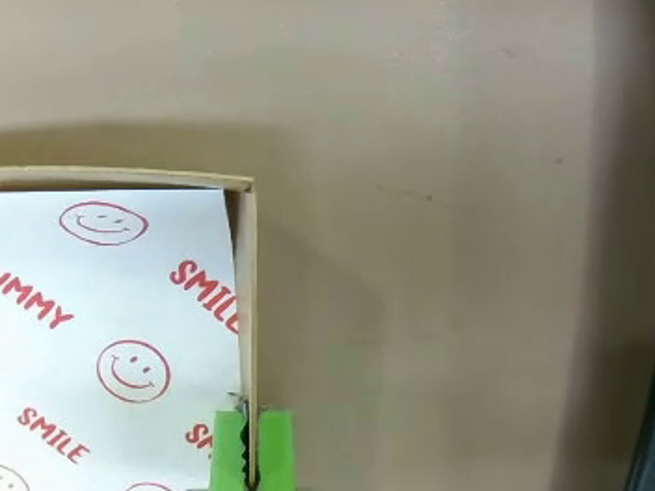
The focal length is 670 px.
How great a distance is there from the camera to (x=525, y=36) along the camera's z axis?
13.3 centimetres

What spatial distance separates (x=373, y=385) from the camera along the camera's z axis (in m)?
0.160

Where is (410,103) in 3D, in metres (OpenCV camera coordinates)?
(0.017, -0.029, 0.137)

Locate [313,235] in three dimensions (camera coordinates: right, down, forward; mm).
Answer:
(-3, -2, 146)

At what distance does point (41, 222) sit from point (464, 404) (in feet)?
0.355

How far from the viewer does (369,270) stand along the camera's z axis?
0.491 ft

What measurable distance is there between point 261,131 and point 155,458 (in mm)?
82

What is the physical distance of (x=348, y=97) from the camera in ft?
0.447

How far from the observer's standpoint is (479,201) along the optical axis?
14.5 cm

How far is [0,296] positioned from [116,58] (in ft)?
0.190

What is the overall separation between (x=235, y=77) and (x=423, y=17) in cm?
4.0

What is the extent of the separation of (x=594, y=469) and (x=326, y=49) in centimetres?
13.3

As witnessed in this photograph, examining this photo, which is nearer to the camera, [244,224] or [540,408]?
[244,224]

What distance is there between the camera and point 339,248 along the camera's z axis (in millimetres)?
147

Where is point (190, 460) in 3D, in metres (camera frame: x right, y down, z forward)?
(-0.032, 0.052, 0.154)

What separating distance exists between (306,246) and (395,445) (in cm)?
5.9

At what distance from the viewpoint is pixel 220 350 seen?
14.3 cm

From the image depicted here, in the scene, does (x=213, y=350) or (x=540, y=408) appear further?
(x=540, y=408)

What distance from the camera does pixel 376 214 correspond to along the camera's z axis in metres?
0.145

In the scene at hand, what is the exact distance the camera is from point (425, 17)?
13.1 cm

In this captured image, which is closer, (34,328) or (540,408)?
(34,328)
